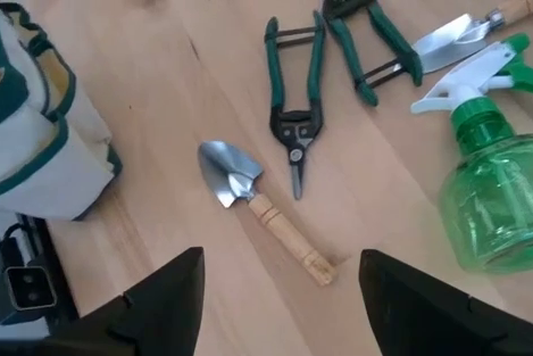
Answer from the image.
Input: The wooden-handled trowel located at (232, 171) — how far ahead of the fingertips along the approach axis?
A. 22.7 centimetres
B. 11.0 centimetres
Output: A. 22.7 centimetres
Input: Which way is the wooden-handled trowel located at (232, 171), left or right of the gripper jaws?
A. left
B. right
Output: A. left
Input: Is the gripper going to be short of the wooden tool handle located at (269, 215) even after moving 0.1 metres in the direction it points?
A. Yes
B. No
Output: A. Yes
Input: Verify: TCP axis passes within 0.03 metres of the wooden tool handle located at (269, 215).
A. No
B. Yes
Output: A. No
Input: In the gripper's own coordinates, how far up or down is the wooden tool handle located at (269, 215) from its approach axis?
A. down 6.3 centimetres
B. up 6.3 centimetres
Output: A. down 6.3 centimetres
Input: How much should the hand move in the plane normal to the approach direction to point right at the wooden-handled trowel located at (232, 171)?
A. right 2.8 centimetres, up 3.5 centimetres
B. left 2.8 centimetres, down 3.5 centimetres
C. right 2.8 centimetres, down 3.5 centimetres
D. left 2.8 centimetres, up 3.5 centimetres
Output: B. left 2.8 centimetres, down 3.5 centimetres
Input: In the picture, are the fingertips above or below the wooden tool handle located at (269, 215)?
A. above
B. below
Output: B. below
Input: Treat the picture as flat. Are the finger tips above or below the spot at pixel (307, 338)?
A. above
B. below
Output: A. above
